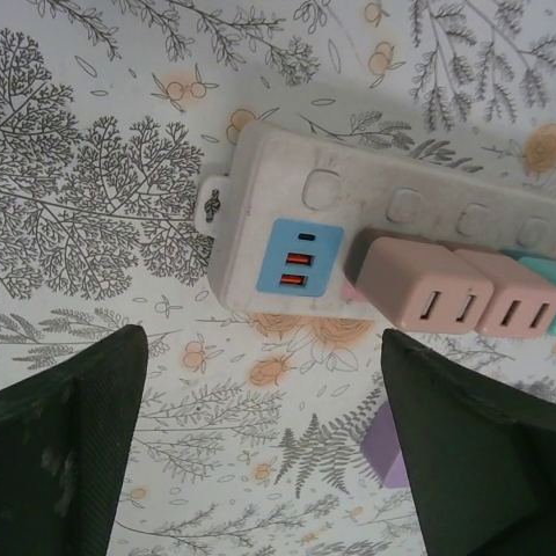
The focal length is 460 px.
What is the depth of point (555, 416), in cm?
7.6
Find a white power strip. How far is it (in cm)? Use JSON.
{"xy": [287, 174], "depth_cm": 17.6}
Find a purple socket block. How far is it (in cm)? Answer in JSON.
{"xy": [380, 446], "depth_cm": 29.8}
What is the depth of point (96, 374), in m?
0.106
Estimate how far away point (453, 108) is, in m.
0.222
